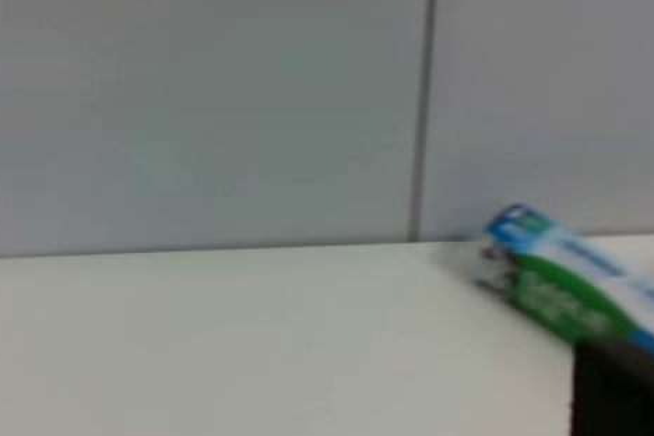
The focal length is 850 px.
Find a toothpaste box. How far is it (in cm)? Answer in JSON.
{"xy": [594, 292], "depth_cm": 57.2}
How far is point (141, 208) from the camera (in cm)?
67.7
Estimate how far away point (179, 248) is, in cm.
70.5
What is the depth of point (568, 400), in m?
0.567
